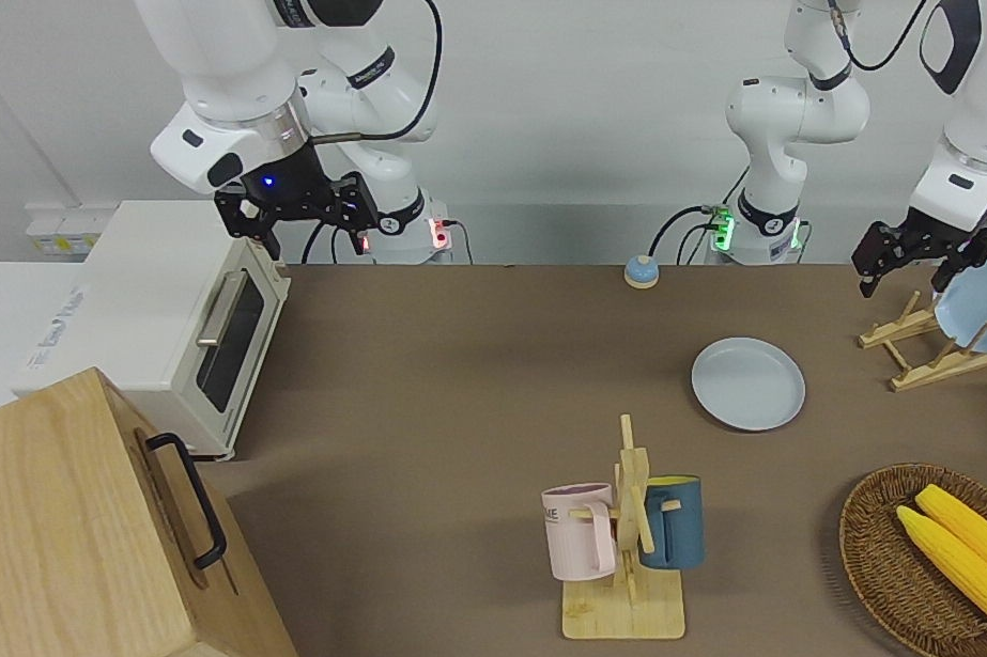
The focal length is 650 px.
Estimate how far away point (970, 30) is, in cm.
58.1
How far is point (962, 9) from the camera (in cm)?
59.2
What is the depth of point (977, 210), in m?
0.60
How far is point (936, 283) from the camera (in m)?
0.81
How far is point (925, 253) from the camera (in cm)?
72.8
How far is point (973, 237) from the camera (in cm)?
73.8
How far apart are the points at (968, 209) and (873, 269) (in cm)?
15.9
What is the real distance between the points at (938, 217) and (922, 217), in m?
0.07
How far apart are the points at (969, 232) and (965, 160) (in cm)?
9.6
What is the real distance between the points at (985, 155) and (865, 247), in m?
0.16
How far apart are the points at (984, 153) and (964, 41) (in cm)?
10.0
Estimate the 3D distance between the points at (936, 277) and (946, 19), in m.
0.30
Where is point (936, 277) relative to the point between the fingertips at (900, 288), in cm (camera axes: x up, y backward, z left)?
1.4, 0.1, -4.3
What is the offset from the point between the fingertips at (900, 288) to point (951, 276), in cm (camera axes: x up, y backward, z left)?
1.1, 2.7, -4.7
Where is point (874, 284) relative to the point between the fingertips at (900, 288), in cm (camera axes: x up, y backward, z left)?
0.1, 3.1, 4.6
